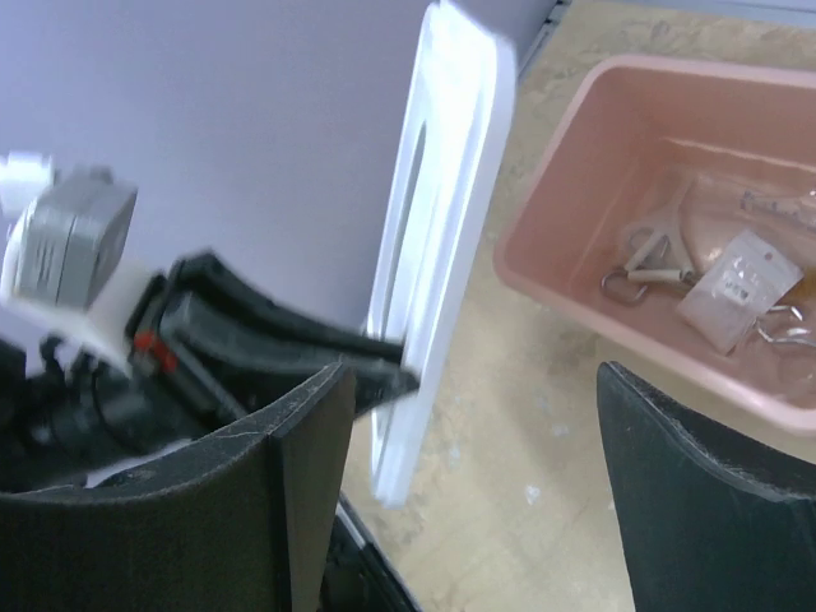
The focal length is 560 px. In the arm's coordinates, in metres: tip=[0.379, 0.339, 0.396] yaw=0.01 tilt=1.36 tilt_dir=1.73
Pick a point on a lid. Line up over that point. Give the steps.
Lid: pixel (460, 101)
Where the gripper would land: (761, 492)
Offset right in the picture ≈ -0.031 m
Offset up in the picture ≈ 0.139 m
Picture right, in the arm's axes = (cos(yaw), sin(yaw)) = (cos(0.01), sin(0.01)) = (1.000, 0.010)
Picture up, in the arm's axes = (-sin(yaw), cos(yaw)) = (-0.010, 1.000)
Move = offset right × picture right + offset up × picture up = -0.031 × (1.000, 0.010) + 0.139 × (-0.010, 1.000) = (-0.032, 0.139) m
Goal = tip + move = (0.379, 0.339) + (-0.032, 0.139) = (0.347, 0.478) m
Distance to move = √((-0.032)² + 0.139²) = 0.143 m
Already lined up (within 0.02 m)? 0.143 ≥ 0.02, so no
